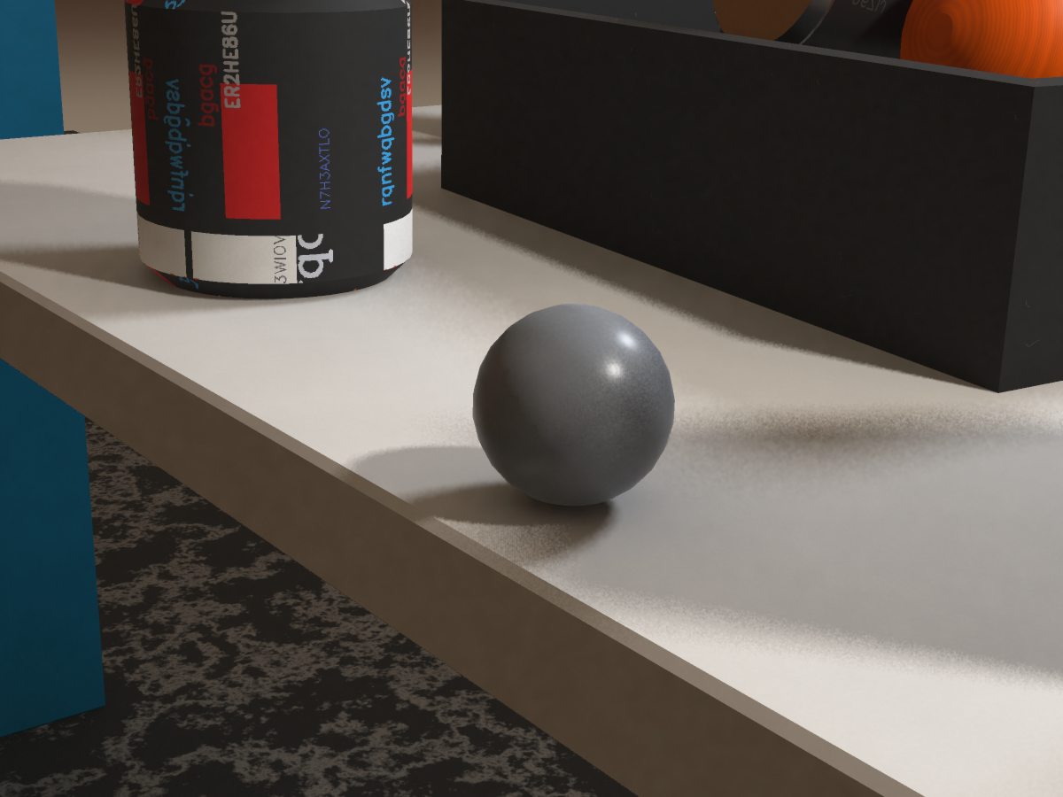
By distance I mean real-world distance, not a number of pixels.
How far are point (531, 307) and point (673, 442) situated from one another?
0.119 meters

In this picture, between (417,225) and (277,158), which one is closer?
(277,158)

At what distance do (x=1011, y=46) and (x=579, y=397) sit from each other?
0.229m

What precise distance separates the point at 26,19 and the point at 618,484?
1.350 meters

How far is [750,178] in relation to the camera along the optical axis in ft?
1.513

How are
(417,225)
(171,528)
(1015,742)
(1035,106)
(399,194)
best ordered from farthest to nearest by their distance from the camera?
(171,528) → (417,225) → (399,194) → (1035,106) → (1015,742)

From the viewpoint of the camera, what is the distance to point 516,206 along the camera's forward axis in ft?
1.913

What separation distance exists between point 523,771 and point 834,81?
1.309 metres

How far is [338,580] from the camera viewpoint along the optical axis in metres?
0.338

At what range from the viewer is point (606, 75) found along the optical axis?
1.703ft

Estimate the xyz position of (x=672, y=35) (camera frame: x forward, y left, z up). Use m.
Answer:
(0.484, -0.044, 0.112)

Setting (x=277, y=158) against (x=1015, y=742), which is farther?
(x=277, y=158)

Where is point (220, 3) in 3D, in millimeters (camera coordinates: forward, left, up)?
(432, 86, 109)

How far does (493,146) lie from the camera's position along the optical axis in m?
0.592

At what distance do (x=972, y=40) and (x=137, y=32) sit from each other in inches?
9.47

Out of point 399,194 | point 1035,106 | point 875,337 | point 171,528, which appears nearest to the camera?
point 1035,106

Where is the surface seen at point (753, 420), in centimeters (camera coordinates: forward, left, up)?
(36.5, -5.2, -0.5)

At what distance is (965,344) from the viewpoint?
0.396 metres

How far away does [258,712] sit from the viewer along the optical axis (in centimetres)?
174.5

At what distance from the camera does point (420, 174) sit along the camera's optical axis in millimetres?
663

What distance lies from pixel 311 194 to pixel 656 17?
9.85 inches

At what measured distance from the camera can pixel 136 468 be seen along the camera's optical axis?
2457mm

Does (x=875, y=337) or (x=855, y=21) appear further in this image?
(x=855, y=21)
